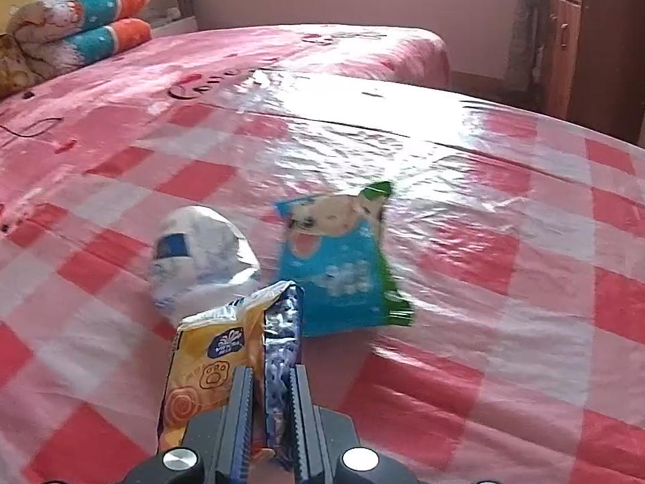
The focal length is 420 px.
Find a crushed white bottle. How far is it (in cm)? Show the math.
Pixel: (199, 260)
Edge pixels: (149, 279), (245, 238)
Size in pixels = √((245 − 149)² + (279 − 238)²) = 104 px
True size ≈ 6.2 cm
Distance = focal length × true size / size in pixels = 420 × 6.2 / 104 = 25.0 cm
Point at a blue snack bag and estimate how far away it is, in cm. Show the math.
Pixel: (338, 263)
Edge pixels: (278, 271), (384, 254)
Size in pixels = √((384 − 278)² + (271 − 254)²) = 107 px
True size ≈ 5.5 cm
Distance = focal length × true size / size in pixels = 420 × 5.5 / 107 = 21.6 cm
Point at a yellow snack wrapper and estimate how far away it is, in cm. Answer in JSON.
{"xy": [213, 375], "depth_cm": 14.0}
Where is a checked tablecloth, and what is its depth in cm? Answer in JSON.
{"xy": [544, 301], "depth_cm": 20.3}
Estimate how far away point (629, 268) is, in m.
0.207
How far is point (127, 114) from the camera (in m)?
0.845
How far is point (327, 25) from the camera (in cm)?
152.5
